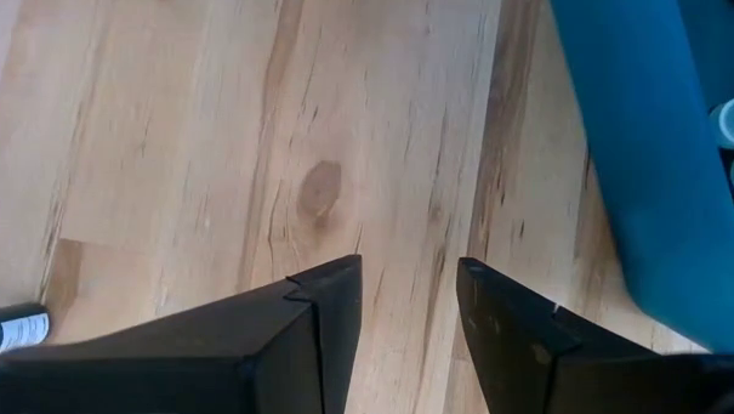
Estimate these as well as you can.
| more distant of the teal box at <661, 168> / the bottle at <12, 333> | the bottle |
| the spot at pixel <442, 57> camera distance | 6.8 inches |
| more distant of the spot at pixel <652, 158> / the spot at pixel <431, 356> | the spot at pixel <431, 356> |
| farther object (the spot at pixel <694, 209> | the spot at pixel <493, 308>) | the spot at pixel <694, 209> |
| distant one of the spot at pixel <114, 233>, the spot at pixel <320, 302> | the spot at pixel <114, 233> |
| the bottle at <12, 333> distance from the teal box at <661, 168> | 9.5 inches |
